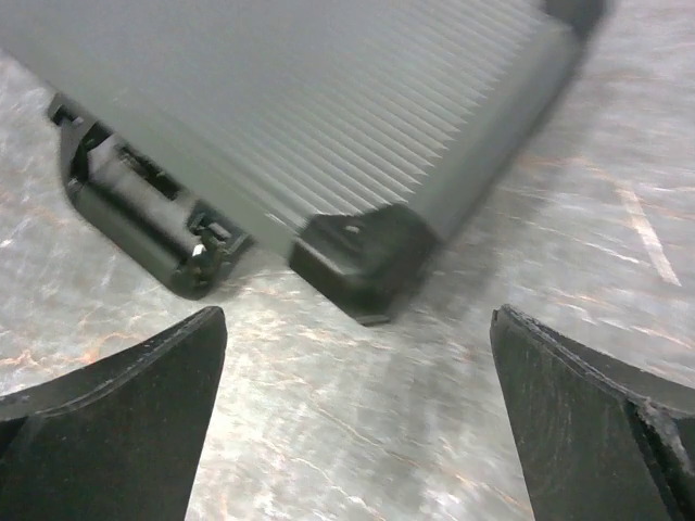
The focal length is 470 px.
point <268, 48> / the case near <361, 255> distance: 11.2 centimeters
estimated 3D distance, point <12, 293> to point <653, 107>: 43.9 centimeters
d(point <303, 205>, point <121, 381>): 12.5 centimeters
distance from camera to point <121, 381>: 8.7 centimeters
